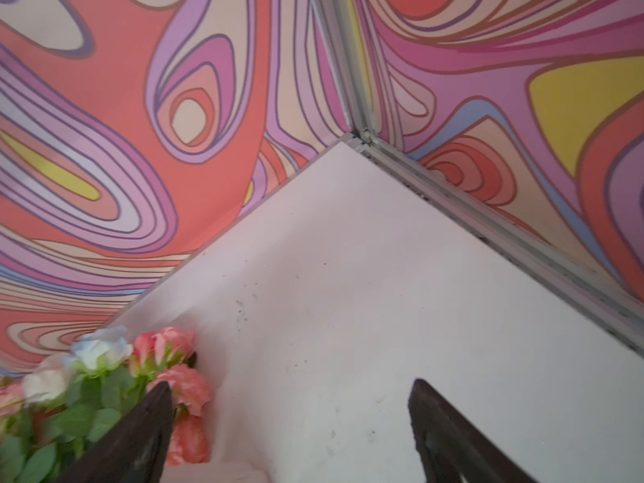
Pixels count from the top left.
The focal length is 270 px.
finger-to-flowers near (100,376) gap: 41.5 centimetres.
